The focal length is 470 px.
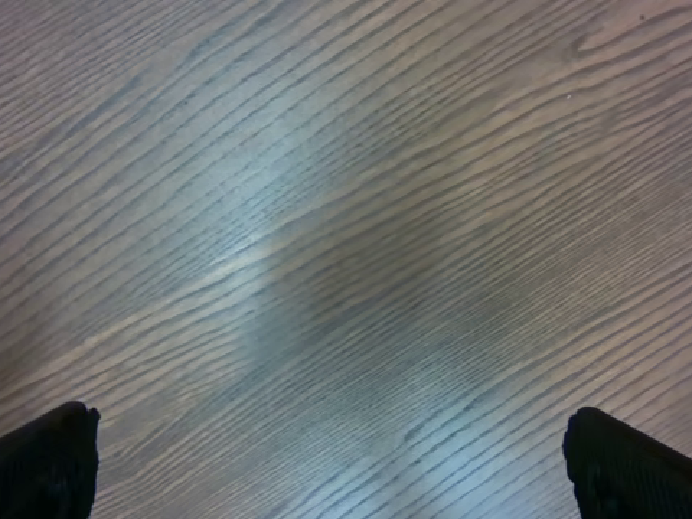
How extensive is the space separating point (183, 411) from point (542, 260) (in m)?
0.256

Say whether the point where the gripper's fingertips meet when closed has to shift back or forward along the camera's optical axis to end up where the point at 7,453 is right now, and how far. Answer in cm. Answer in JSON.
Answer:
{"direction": "back", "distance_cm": 2.4}

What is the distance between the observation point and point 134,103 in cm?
27.9

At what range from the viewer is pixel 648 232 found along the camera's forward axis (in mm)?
311

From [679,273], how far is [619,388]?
0.291 feet

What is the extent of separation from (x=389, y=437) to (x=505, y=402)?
0.082 meters

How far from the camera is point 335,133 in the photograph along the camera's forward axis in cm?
28.9

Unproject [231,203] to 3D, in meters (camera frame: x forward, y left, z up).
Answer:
(0.290, 0.071, 0.034)

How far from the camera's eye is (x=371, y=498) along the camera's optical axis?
322mm

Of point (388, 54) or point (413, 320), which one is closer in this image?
point (388, 54)

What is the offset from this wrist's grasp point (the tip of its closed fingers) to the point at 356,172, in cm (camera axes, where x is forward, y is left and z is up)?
(19.8, -0.8, 8.9)

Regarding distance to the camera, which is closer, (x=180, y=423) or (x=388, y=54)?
(x=388, y=54)

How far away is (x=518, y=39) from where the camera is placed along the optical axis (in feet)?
0.948

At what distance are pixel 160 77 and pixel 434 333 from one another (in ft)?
0.769

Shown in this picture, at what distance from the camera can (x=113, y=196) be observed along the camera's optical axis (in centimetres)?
28.5

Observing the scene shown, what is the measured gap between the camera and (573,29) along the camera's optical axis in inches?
11.43

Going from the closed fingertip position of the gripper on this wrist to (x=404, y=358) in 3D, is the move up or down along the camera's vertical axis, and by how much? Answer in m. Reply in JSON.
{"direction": "down", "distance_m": 0.031}

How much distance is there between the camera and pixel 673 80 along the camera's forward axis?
0.299 meters

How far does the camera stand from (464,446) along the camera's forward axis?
322 millimetres

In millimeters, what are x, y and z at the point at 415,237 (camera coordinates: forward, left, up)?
(301, -45, 14)

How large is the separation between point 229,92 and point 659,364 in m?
0.339

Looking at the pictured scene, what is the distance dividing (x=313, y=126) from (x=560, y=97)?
0.516 feet

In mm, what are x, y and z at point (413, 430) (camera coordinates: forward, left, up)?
(317, -46, -116)

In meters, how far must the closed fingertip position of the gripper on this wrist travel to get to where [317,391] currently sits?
0.222

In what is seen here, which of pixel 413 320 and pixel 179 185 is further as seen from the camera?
pixel 413 320
